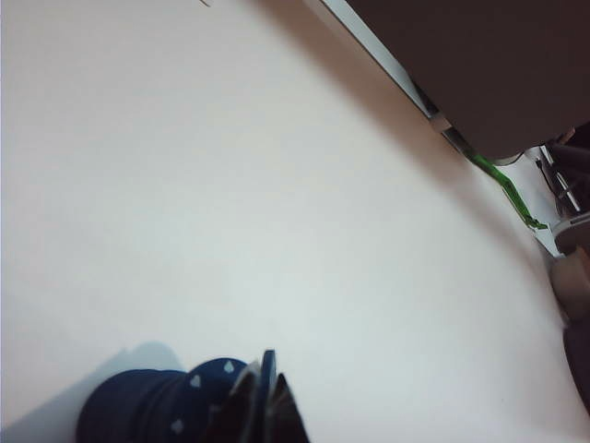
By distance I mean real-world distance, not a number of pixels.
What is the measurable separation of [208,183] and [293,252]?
0.064m

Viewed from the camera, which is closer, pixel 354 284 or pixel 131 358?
pixel 131 358

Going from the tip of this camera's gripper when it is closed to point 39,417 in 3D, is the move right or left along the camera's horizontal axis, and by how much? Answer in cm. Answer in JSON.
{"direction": "left", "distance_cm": 7.3}

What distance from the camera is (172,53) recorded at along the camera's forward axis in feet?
0.775

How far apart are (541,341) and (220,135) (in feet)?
1.558

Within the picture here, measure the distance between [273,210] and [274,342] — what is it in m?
0.077

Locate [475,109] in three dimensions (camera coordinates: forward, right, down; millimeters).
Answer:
(489, 200, -132)

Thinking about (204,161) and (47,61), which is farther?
(204,161)

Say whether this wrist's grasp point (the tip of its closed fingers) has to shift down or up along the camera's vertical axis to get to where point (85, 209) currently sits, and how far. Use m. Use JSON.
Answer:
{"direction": "up", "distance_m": 0.043}

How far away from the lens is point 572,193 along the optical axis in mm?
1059

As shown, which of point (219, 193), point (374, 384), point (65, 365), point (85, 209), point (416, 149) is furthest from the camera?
point (416, 149)

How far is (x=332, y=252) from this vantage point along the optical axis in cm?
27.4

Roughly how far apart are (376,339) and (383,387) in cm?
2.9

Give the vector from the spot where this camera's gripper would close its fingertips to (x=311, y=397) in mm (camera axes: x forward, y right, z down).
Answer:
(119, 13, 51)

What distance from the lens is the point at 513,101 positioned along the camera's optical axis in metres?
0.475

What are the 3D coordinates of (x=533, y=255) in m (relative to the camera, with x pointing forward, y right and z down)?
(0.637, 0.349, 0.049)

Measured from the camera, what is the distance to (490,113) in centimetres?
49.1

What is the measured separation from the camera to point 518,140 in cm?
52.0

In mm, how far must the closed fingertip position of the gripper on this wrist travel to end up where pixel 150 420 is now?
38

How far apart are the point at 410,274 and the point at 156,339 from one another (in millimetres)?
225

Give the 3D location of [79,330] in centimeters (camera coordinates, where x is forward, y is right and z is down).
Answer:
(14.9, -7.9, 3.8)

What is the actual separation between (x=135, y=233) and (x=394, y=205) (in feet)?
0.787

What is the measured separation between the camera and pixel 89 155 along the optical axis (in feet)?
0.581

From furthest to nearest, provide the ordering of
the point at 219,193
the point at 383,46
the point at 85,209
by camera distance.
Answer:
the point at 383,46 > the point at 219,193 > the point at 85,209

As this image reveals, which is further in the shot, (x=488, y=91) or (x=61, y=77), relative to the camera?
(x=488, y=91)

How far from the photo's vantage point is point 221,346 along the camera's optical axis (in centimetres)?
18.8

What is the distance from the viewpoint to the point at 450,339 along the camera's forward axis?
1.133ft
